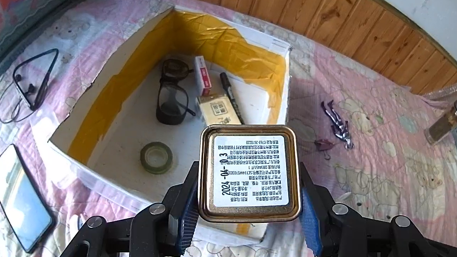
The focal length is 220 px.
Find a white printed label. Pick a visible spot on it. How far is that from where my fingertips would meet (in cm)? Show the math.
Where the fingertips would meet: pixel (246, 167), depth ≈ 13.1 cm
White printed label: pixel (251, 170), depth ≈ 9.6 cm
Ahead = object depth − fingertip depth = 9.6 − 13.1 = -3.5 cm
Right of the fingertips ≈ 0.2 cm
Down from the fingertips ≈ -0.8 cm
Straight-line distance = √(ahead² + right² + down²) = √((-3.5)² + 0.2² + (-0.8)²) = 3.6 cm
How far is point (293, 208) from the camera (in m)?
0.091
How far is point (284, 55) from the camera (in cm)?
36.2
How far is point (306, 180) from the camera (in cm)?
9.8
